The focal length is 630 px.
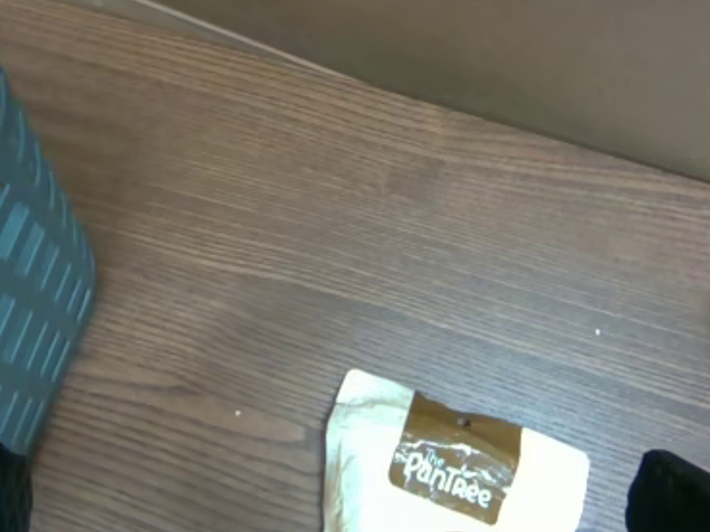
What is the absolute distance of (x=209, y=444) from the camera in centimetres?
38.3

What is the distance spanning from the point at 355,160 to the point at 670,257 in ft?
0.757

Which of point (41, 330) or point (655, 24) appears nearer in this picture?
point (41, 330)

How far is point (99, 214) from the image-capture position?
43.1 cm

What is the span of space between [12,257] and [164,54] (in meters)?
0.280

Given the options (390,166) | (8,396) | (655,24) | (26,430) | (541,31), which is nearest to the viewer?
(8,396)

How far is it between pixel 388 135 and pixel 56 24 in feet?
0.925

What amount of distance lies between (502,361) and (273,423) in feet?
0.501

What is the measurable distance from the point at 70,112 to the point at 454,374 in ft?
1.108

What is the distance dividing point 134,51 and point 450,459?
38.0 cm

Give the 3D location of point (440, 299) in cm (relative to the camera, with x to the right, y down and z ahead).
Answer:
(5.7, 2.3, 42.5)

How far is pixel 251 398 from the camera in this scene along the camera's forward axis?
1.295ft

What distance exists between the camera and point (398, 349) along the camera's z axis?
0.412m

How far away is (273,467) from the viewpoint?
0.381 metres

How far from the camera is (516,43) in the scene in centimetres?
42.4

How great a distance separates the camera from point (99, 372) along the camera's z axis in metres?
0.393

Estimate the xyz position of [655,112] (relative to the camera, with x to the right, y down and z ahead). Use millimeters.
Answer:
(203, -104, 433)

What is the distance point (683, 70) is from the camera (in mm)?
395

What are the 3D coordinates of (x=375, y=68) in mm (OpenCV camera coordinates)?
(15, -158, 499)

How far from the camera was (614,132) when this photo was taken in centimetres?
46.5

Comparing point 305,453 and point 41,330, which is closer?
point 41,330

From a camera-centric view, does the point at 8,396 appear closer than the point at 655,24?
Yes

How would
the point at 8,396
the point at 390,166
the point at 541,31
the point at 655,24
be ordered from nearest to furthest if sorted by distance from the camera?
the point at 8,396, the point at 655,24, the point at 541,31, the point at 390,166
